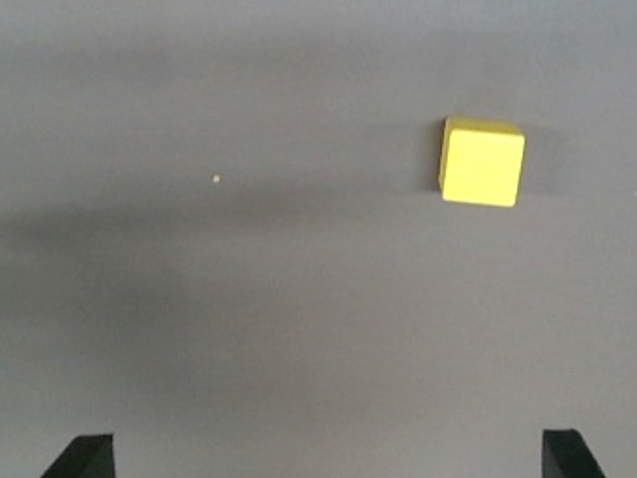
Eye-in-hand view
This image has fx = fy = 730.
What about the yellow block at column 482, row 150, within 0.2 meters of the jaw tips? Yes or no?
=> no
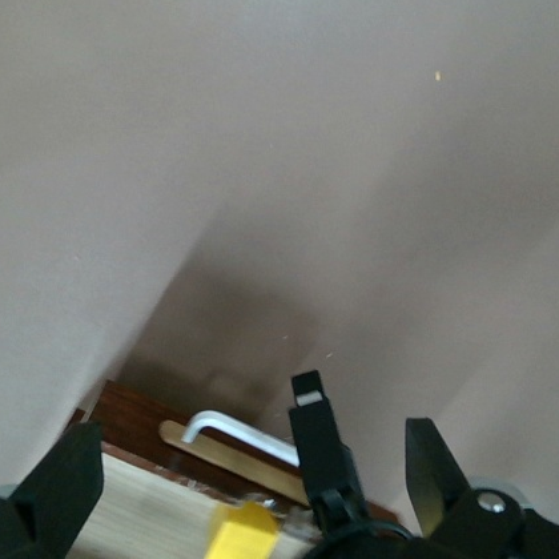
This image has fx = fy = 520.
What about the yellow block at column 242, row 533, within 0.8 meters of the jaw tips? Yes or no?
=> yes
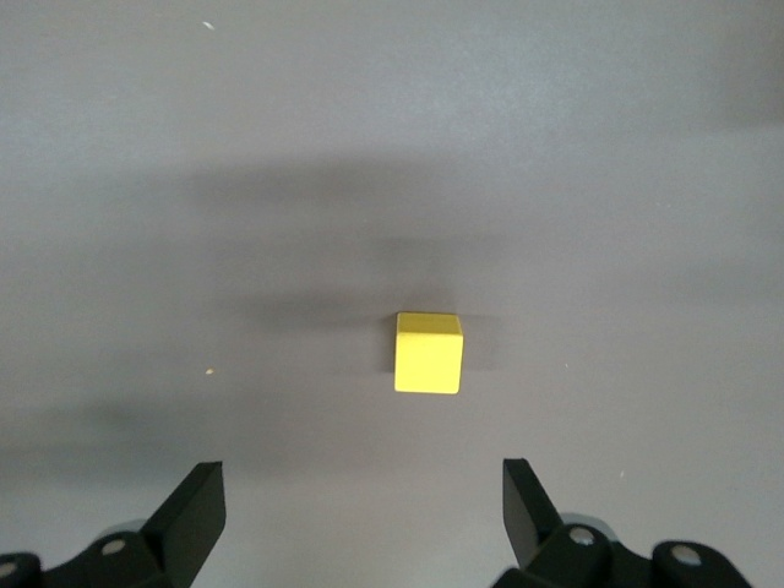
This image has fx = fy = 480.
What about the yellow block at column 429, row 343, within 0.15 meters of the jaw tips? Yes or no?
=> no
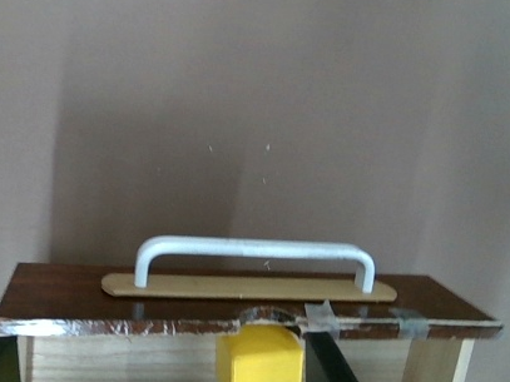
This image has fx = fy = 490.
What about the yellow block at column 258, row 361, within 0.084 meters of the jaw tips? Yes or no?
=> no
